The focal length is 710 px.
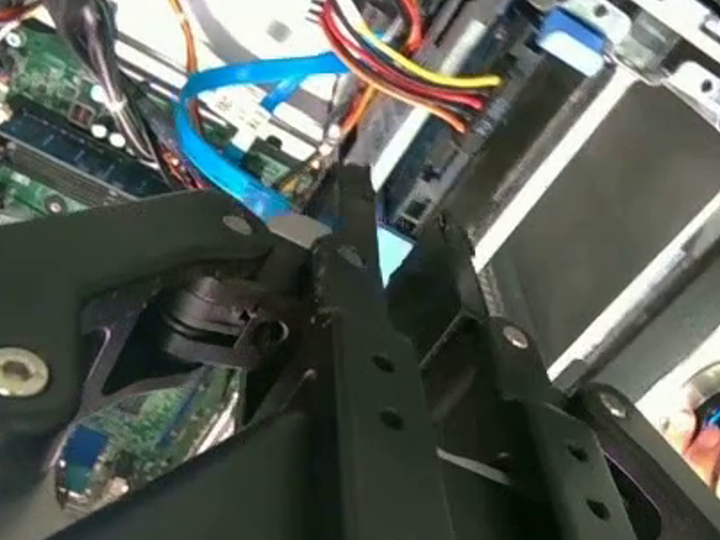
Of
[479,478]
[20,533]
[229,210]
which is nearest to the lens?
[20,533]

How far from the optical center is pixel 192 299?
102 mm

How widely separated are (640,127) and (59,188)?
26.4cm

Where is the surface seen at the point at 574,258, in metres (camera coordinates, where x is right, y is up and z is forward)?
(0.084, 0.005, 0.279)

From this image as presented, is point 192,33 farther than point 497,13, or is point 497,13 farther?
point 192,33

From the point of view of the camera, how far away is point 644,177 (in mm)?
257

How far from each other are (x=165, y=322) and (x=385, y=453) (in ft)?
0.138

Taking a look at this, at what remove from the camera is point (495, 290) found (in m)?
0.314

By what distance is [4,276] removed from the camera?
76 millimetres

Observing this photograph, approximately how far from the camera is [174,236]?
0.099 m

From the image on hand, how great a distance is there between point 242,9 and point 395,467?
0.953ft

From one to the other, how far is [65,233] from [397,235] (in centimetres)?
13.0

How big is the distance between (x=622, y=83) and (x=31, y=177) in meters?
0.277

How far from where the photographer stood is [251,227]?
0.369 feet

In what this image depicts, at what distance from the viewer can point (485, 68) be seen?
18.9cm

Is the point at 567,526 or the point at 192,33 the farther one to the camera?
the point at 192,33

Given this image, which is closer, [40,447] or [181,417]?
[40,447]

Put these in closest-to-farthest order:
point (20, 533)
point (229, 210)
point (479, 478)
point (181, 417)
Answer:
1. point (20, 533)
2. point (479, 478)
3. point (229, 210)
4. point (181, 417)

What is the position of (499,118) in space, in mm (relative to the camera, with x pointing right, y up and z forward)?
(38, 41, 193)

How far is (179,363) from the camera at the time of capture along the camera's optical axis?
4.09 inches

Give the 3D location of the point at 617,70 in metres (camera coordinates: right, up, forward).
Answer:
(0.066, 0.052, 0.184)

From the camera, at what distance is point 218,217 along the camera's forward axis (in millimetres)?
109

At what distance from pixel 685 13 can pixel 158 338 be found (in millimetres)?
138
